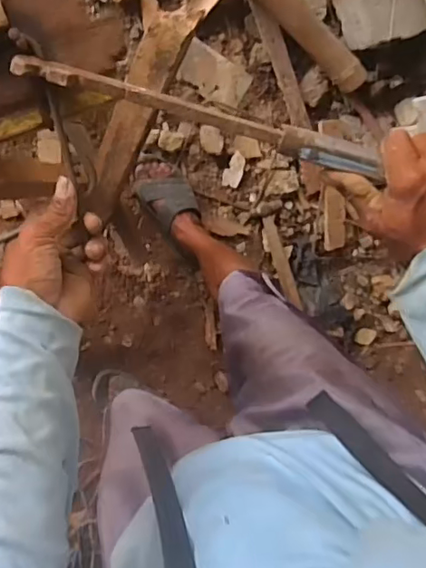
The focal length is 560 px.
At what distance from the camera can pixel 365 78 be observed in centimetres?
130.8

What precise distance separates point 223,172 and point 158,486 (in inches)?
33.47

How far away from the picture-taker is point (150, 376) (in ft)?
4.485

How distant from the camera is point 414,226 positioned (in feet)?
1.484

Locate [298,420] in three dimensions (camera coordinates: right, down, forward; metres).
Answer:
(0.084, 0.137, 0.635)

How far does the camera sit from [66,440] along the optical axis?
439mm

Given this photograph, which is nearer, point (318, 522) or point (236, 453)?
point (318, 522)

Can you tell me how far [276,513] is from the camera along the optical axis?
1.618 feet

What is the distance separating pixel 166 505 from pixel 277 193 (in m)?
0.911

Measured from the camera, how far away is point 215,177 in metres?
1.299

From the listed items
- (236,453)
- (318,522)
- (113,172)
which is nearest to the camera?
(318,522)

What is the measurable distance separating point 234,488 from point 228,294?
0.384m

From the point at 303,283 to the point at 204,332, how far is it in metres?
0.263

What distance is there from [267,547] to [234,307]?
0.398 m

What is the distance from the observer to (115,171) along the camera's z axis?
872mm

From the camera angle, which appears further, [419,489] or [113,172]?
[113,172]

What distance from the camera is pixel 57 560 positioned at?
399 mm

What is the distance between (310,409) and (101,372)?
2.623 feet

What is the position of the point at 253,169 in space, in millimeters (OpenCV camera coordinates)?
(90, -270, 1313)

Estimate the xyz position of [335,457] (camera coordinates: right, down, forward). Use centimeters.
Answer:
(10.1, 14.5, 53.4)

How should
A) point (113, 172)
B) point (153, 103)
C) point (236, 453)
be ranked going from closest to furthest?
point (153, 103) < point (236, 453) < point (113, 172)

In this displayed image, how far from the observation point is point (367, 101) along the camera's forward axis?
138.6 cm
